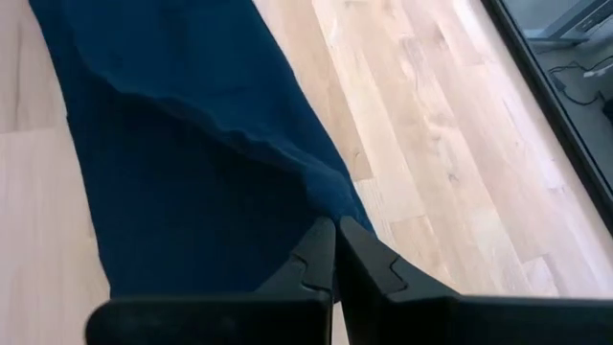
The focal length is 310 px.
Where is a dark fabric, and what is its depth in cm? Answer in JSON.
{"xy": [214, 169], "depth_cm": 28.3}
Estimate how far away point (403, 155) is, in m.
0.351
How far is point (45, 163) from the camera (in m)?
0.253
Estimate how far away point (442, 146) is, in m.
0.371
